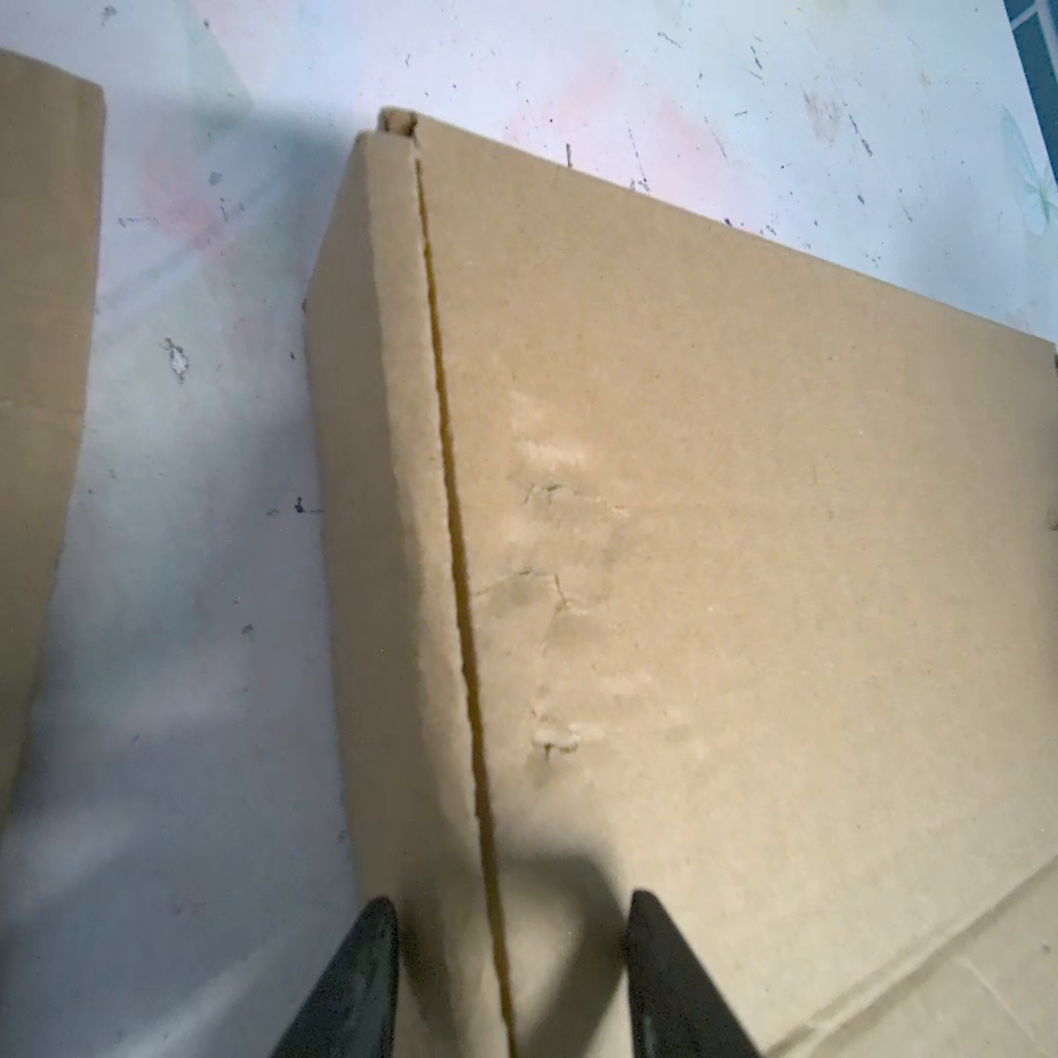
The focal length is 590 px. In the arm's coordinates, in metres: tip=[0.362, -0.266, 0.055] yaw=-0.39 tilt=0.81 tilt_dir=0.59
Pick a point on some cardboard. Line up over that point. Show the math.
Cardboard: at (718, 582)
Going straight down, the gripper lands at: (499, 922)
Gap right in the picture ~ 0.046 m
Gap up in the picture ~ 0.053 m
Picture right, in the arm's axes = (cos(yaw), sin(yaw)) = (cos(-0.39), sin(-0.39)) = (0.925, -0.380)
Picture up, in the arm's axes = (-sin(yaw), cos(yaw)) = (0.380, 0.925)
Move = gap right * picture right + gap up * picture up = 0.046 * (0.925, -0.380) + 0.053 * (0.380, 0.925) = (0.063, 0.032) m
Target = tip + move = (0.362, -0.266) + (0.063, 0.032) = (0.425, -0.234) m
Length of the move = sqrt(0.063**2 + 0.032**2) = 0.071 m
Lined up before the move (within 0.02 m)? 0.071 >= 0.02, so no
